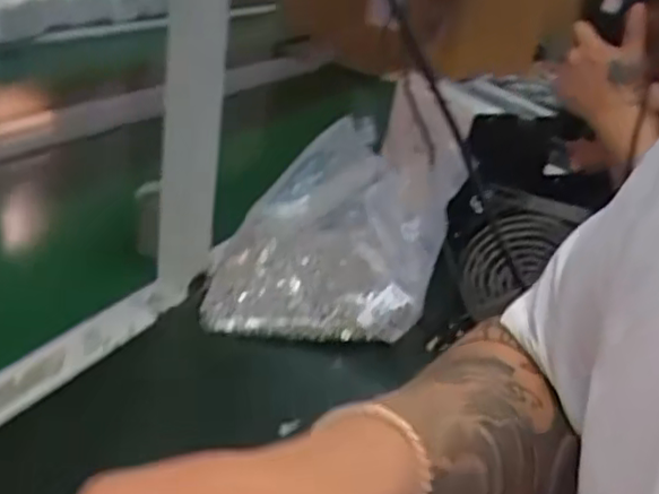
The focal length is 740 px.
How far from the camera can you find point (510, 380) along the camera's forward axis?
359 millimetres

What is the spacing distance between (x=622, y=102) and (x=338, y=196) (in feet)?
1.283

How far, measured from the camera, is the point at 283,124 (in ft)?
3.663

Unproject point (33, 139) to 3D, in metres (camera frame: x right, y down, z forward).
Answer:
(-0.420, -0.152, 1.053)

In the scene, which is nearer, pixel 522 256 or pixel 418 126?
pixel 522 256

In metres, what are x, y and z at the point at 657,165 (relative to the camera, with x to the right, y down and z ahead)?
(0.129, -0.032, 0.292)

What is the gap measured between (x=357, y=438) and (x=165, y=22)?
1.750 meters

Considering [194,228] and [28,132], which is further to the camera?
[194,228]

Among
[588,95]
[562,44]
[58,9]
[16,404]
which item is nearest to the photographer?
[16,404]

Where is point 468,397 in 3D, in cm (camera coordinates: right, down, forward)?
(6.3, 6.8, 33.6)

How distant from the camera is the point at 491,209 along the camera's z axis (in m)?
0.585

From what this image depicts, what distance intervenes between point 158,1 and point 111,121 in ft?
2.520

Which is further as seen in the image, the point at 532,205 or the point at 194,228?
the point at 194,228

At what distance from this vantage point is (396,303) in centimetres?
56.6

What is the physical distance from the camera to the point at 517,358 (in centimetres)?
37.4

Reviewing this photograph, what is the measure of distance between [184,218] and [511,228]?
77.8 centimetres

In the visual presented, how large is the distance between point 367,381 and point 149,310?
7.07 inches

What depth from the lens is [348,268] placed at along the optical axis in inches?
24.67

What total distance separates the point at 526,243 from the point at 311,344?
18.5 centimetres

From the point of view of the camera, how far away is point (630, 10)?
0.834 m

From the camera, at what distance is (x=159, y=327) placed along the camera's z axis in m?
0.546

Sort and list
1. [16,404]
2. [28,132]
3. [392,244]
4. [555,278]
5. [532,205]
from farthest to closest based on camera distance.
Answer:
[28,132], [392,244], [532,205], [16,404], [555,278]

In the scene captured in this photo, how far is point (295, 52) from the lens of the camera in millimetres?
1529
